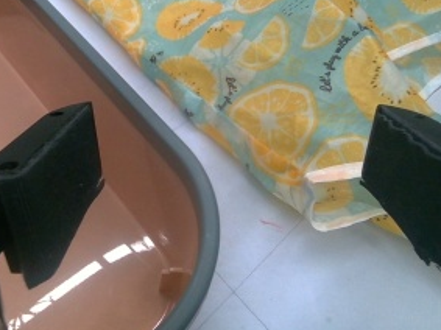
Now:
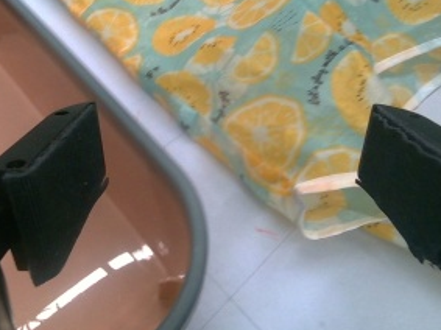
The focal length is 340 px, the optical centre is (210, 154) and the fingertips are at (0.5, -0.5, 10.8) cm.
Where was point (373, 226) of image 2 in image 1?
[381, 219]
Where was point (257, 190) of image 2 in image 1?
[264, 180]
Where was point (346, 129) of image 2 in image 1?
[359, 117]
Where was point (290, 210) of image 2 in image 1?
[298, 201]
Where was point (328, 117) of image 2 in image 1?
[340, 104]
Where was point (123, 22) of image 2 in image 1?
[126, 5]
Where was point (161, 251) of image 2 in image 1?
[162, 241]
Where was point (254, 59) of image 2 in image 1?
[263, 45]
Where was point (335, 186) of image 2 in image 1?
[348, 175]
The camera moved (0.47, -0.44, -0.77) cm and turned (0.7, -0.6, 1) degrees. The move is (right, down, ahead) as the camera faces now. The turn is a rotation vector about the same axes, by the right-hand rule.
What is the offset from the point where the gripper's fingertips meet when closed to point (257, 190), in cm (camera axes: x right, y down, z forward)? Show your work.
Match in image 1: (264, 180)
Lens distortion: small
With the camera's turn undone = (264, 180) rotated by (-0.7, 0.6, -1) degrees = (268, 183)
Parallax in x = 268 - 257 = 11 px
Pixels from centre = 268 - 210 = 58 px
Depth = (focal length × move right - pixels from centre × move ahead) / parallax = (340 × 0.47 - 58 × (-0.77)) / 11 = (159.8 - (-44.66)) / 11 = 204.46 / 11 = 18.6 cm
Right of the camera = (x - centre x) × depth / focal length = (257 - 210) × 18.6 / 340 = 2.6 cm
Down from the camera = (y - centre y) × depth / focal length = (190 - 154) × 18.6 / 340 = 2.0 cm
From the fingertips = (right, down, depth) - fingertips = (2.6, 2.0, 18.6) - (0.5, -0.5, 10.8) = (2.1, 2.5, 7.8) cm
Would the fingertips close on that exact spot? no
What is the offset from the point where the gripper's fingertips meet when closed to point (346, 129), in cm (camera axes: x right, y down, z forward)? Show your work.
Match in image 1: (359, 117)
Lens distortion: small, but there's too little parallax to triangulate reliably
Estimated depth ≈ 16.8 cm
Right of the camera = (x - centre x) × depth / focal length = (346 - 210) × 16.8 / 340 = 6.7 cm
Down from the camera = (y - centre y) × depth / focal length = (129 - 154) × 16.8 / 340 = -1.2 cm
From the fingertips = (right, down, depth) - fingertips = (6.7, -1.2, 16.8) - (0.5, -0.5, 10.8) = (6.2, -0.7, 6.0) cm
Would the fingertips close on that exact spot? no
